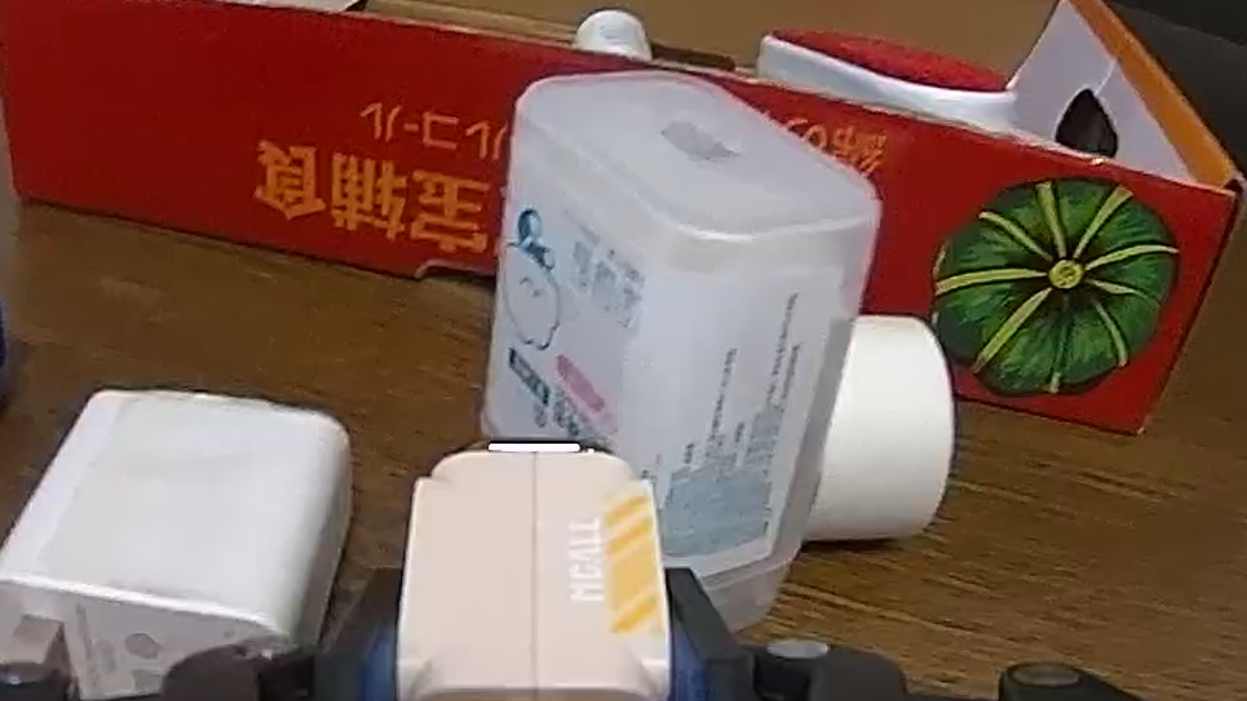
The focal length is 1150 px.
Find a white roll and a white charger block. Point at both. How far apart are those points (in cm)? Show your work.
White roll: at (894, 427), depth ≈ 19.8 cm
White charger block: at (184, 524), depth ≈ 16.9 cm
Offset in the image plane ≈ 11.9 cm
Depth offset = 19.8 - 16.9 = 2.9 cm
Distance = sqrt(offset in the image plane^2 + depth offset^2) = sqrt(11.9^2 + 2.9^2) = 12.2 cm
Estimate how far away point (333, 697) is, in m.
0.098
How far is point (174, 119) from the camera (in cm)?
28.7
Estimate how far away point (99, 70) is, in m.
0.285
